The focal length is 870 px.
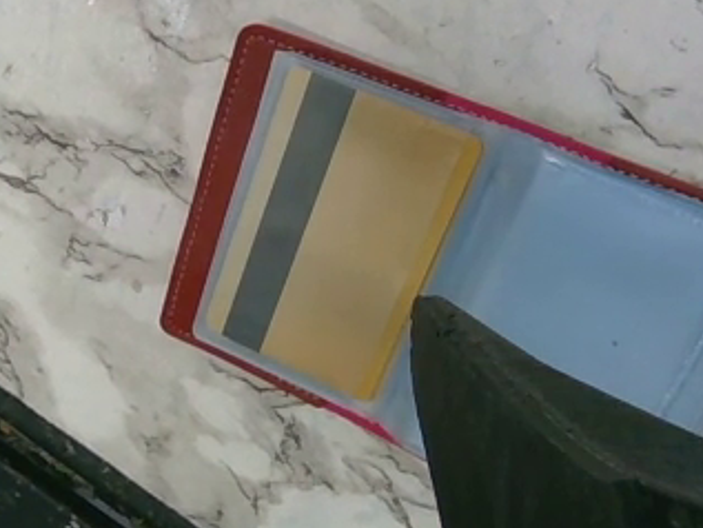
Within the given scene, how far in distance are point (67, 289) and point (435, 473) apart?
18.9 centimetres

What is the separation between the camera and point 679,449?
0.09 metres

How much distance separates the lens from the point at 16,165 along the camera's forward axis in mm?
278

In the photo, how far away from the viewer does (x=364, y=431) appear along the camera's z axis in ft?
0.90

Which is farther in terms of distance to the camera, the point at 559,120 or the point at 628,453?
the point at 559,120

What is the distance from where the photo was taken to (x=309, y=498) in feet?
0.95

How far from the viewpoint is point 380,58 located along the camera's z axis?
0.769 ft

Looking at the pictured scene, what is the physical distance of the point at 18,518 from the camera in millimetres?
333

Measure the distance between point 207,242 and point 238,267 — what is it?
0.045ft

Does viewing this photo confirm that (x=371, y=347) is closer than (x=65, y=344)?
Yes

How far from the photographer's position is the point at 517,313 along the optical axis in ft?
0.78

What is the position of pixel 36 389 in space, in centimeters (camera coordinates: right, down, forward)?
(-11.5, 4.6, 30.8)

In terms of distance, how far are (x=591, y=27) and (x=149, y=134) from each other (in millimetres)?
129

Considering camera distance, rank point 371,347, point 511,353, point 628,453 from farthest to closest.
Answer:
point 371,347, point 511,353, point 628,453

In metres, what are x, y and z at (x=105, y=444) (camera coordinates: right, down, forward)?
(-0.088, 0.065, 0.306)

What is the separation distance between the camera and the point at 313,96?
0.763 feet

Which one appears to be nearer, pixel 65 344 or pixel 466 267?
pixel 466 267

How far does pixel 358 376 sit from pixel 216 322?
46 mm

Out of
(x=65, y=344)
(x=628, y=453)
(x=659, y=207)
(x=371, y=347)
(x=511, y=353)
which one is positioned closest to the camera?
(x=628, y=453)

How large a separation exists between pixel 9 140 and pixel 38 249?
38 mm

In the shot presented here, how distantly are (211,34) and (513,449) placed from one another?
17.9 cm

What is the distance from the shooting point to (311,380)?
0.26m

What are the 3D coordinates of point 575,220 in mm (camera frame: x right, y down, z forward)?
(55, -11, 224)
